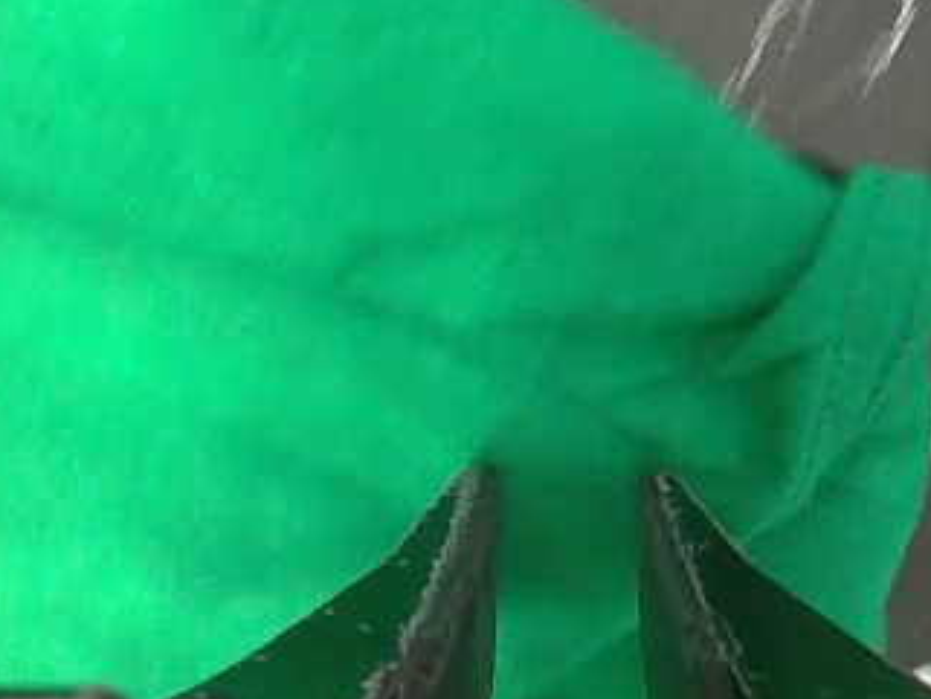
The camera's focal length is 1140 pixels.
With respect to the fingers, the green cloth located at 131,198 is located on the left.
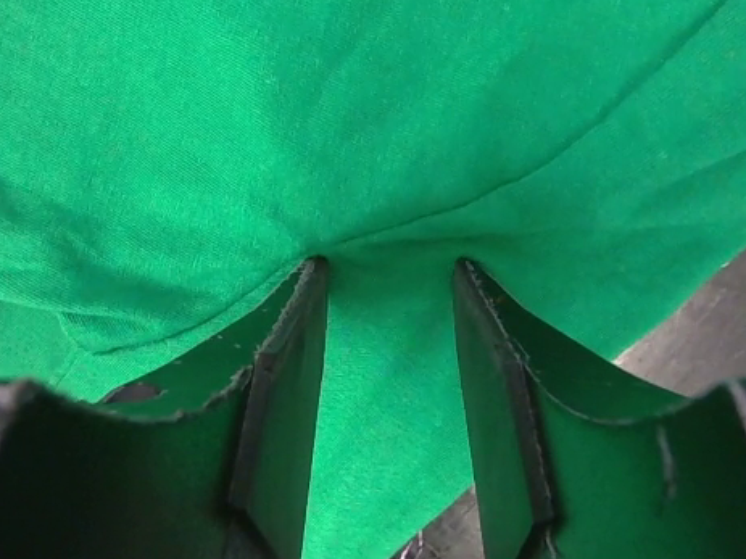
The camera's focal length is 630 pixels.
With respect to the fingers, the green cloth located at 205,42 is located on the left.
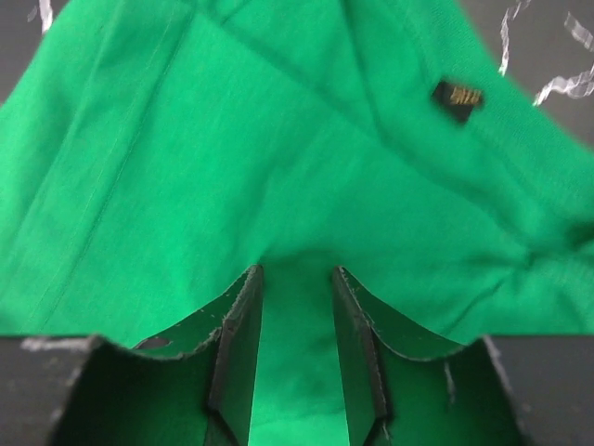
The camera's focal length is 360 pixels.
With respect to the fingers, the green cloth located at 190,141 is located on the left.
